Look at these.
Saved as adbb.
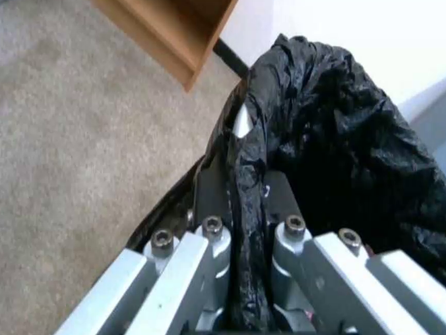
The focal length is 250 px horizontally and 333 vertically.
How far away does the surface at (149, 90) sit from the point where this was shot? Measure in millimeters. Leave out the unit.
660

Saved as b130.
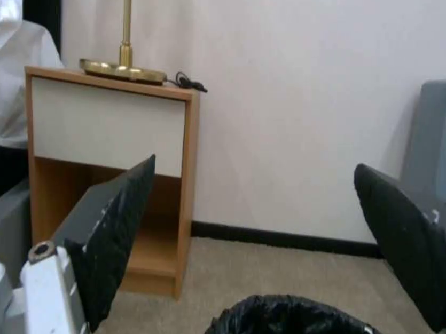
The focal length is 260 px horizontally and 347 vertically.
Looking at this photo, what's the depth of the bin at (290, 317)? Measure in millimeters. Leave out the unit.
341

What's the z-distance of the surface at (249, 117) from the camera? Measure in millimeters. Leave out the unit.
1003

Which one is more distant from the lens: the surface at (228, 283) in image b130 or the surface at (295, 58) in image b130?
surface at (295, 58) in image b130

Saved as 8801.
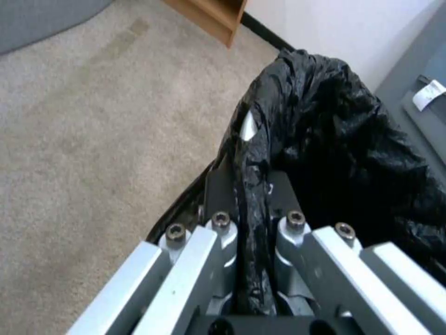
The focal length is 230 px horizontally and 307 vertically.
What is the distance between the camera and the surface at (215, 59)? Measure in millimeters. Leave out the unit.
857

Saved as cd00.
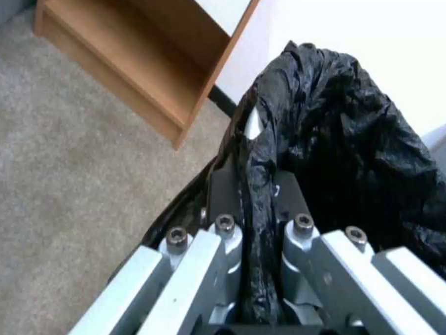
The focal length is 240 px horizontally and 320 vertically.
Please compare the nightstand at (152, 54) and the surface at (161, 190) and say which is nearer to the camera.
surface at (161, 190)

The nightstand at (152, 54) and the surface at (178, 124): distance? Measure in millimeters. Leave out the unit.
200

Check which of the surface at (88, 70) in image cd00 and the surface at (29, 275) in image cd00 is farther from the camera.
surface at (88, 70) in image cd00

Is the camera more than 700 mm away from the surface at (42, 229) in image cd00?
No.

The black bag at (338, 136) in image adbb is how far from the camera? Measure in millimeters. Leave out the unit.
203

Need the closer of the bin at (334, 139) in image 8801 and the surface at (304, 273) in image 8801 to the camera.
surface at (304, 273) in image 8801

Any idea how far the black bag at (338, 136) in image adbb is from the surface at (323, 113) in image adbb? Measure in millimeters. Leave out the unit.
20

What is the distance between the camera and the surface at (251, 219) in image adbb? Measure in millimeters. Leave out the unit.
97

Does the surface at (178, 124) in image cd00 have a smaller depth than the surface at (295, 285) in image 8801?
No.

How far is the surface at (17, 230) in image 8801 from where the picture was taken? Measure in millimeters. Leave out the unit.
317

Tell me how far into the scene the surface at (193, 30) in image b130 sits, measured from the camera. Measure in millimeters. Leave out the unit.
958

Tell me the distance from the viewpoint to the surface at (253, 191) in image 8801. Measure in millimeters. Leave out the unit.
100

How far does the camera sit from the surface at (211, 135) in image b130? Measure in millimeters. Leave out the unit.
1013

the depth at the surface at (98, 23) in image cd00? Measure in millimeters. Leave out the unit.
627

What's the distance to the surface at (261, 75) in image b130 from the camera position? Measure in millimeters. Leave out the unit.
980

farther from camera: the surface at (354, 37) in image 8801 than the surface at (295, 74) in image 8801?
Yes.

